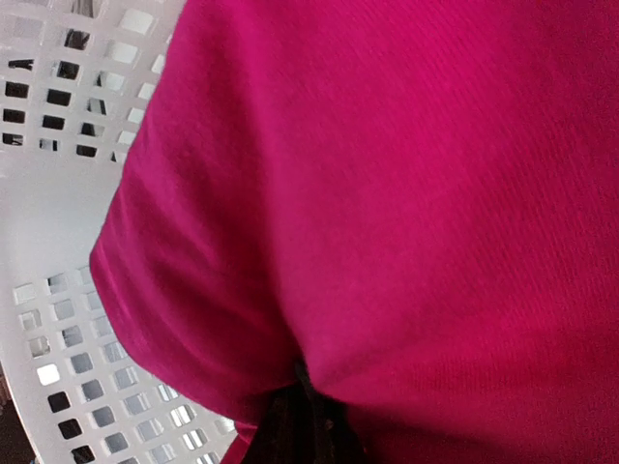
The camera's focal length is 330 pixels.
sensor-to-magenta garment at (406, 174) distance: 43 mm
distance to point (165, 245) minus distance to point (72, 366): -26 mm
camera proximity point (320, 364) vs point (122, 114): point (320, 364)
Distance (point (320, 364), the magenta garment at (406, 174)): 44 mm
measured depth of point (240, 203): 63 mm
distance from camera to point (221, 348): 74 mm
